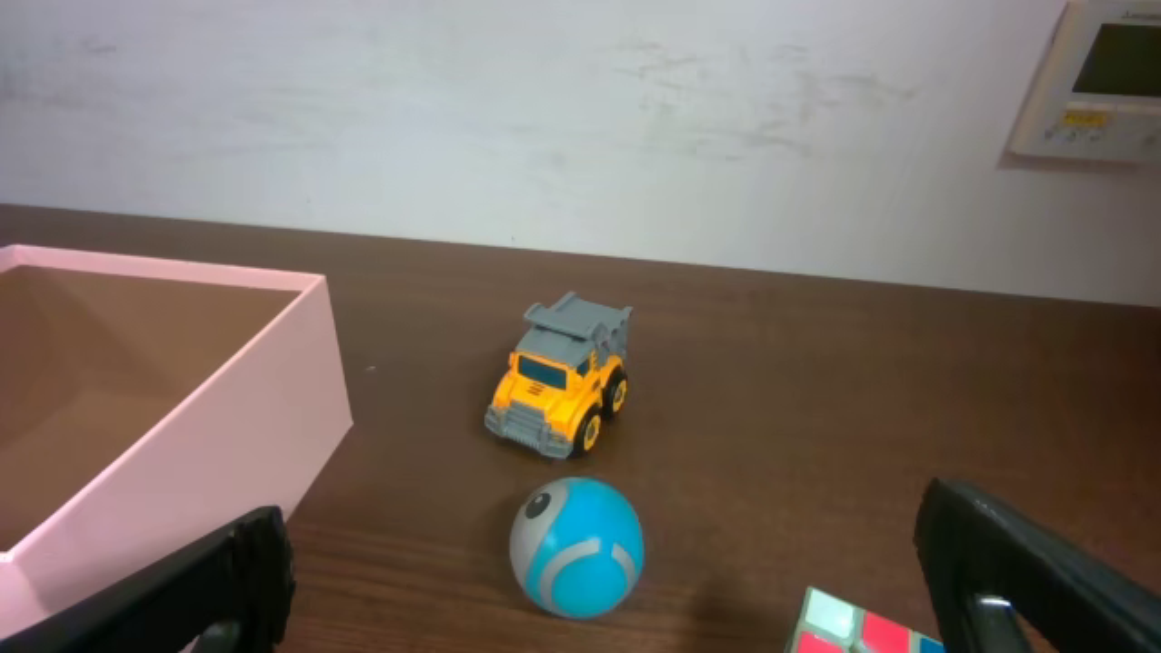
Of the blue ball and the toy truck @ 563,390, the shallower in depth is the blue ball.
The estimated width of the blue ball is 0.056 m.
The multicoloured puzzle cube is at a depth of 0.207 m.
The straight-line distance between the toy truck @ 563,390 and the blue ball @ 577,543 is 0.112 m.
